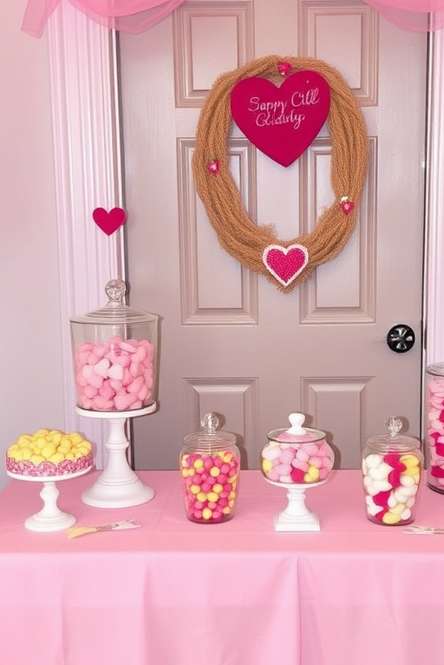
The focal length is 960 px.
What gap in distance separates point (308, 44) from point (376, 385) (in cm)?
94

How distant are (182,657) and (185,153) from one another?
133cm

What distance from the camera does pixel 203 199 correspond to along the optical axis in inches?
101

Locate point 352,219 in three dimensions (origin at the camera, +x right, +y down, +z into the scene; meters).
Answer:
(0.35, -0.30, 2.55)

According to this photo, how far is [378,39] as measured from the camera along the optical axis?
2.54 m

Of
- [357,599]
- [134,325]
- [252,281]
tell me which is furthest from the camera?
[252,281]

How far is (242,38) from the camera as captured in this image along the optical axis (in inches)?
101

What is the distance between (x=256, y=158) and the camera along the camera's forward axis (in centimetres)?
260

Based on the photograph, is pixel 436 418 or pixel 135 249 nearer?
pixel 436 418

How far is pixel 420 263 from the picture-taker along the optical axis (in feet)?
8.51

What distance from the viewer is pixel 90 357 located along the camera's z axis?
7.03 ft

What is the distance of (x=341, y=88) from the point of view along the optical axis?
2.51 meters

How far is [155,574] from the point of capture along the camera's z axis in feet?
6.21

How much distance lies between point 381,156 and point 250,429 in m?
0.83

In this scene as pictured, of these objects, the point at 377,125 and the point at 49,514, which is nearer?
the point at 49,514

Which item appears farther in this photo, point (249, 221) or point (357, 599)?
point (249, 221)

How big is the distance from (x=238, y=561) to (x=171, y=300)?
954 mm

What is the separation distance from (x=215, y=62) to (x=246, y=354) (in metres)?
0.79

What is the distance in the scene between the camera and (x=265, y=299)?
2637 mm

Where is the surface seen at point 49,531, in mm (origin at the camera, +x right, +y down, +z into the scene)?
(-363, 421, 2037)

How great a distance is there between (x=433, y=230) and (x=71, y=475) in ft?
3.68

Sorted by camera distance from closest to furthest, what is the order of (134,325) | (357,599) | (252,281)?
(357,599), (134,325), (252,281)

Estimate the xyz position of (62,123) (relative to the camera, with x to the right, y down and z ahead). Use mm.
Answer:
(-404, -533, 2487)
